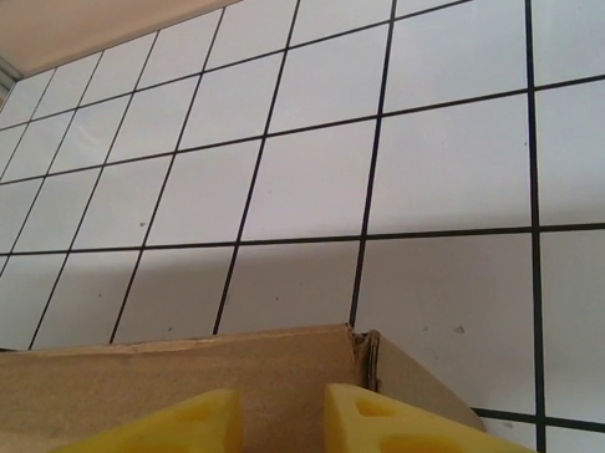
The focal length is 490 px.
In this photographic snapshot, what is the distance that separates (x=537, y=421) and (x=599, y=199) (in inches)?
4.77

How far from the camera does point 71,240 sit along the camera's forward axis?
467 millimetres

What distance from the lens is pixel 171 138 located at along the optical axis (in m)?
0.472

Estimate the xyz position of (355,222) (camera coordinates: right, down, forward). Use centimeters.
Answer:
(3.5, -0.3, 33.1)

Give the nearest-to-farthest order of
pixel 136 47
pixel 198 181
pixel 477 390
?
pixel 477 390 → pixel 198 181 → pixel 136 47

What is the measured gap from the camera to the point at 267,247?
1.163 ft

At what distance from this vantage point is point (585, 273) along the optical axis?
25.5 centimetres

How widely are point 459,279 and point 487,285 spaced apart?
0.015 m

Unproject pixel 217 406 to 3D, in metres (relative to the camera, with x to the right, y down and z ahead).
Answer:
(-0.014, 0.030, 0.080)

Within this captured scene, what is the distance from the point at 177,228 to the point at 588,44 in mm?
319

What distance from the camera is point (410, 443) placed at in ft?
0.231

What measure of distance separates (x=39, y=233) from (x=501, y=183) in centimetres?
44.3

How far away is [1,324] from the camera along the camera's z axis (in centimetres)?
45.5

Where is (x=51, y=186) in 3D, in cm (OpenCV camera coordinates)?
(-28.1, -4.5, 53.3)

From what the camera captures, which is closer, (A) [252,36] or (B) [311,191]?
(B) [311,191]

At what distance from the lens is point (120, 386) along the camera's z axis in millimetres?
130

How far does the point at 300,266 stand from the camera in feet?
1.094

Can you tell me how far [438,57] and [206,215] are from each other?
0.704ft

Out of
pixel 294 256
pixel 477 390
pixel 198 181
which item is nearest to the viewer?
pixel 477 390

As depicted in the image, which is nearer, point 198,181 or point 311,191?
point 311,191

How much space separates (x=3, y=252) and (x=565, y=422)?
534mm

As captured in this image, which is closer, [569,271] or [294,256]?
[569,271]

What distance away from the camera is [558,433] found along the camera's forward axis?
227 mm
